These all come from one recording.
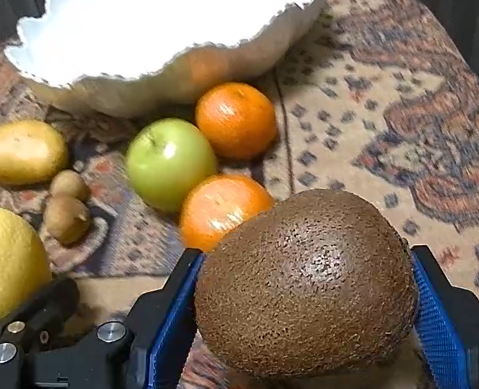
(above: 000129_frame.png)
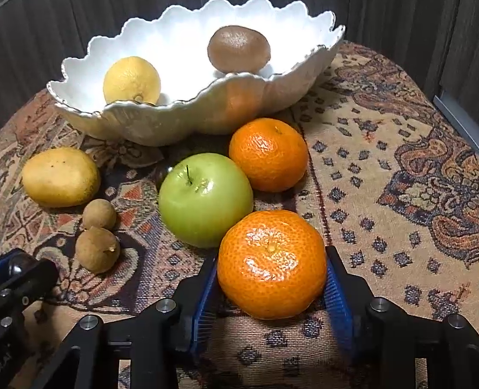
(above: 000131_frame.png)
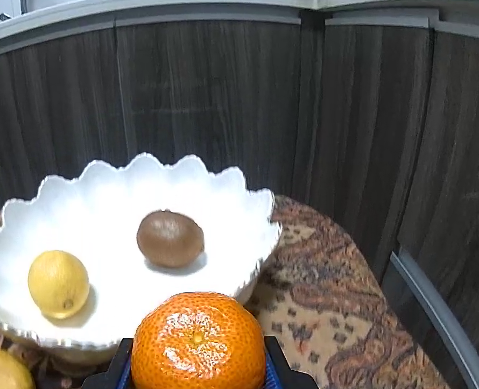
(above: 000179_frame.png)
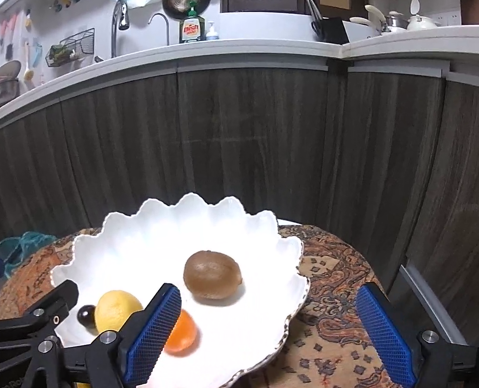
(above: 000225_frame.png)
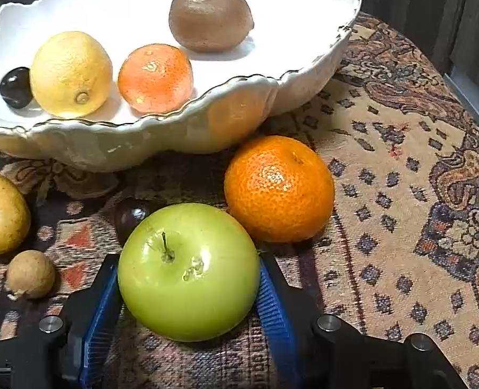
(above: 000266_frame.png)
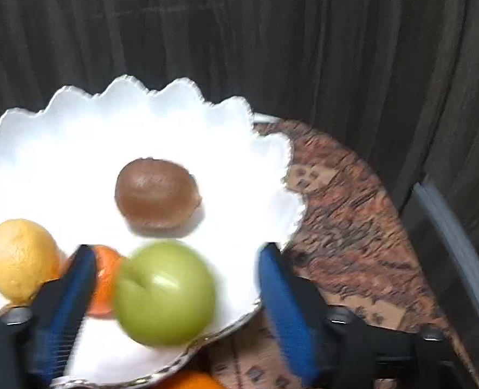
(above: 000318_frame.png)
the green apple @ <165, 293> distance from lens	16.1 cm
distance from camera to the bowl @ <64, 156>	29.3 cm
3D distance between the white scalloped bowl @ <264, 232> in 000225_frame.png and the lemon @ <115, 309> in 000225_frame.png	19.1 cm
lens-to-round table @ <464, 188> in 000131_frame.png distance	14.2 cm
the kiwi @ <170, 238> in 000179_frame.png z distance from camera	29.5 cm
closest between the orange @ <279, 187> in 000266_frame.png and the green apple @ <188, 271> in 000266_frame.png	The green apple
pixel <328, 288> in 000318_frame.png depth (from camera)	22.8 cm
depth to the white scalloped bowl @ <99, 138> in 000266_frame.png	10.6 cm
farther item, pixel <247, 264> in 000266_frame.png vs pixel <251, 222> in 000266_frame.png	Pixel <251, 222> in 000266_frame.png
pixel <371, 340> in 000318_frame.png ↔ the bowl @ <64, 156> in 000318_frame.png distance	30.8 cm
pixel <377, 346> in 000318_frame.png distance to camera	7.5 cm
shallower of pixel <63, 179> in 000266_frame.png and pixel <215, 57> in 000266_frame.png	Pixel <63, 179> in 000266_frame.png
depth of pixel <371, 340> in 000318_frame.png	7.4 cm
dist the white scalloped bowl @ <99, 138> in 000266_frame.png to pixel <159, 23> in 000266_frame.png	21.6 cm
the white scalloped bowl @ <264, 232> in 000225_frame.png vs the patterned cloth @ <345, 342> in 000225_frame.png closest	The patterned cloth
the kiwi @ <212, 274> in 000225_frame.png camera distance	24.4 cm
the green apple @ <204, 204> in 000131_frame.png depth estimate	12.1 cm
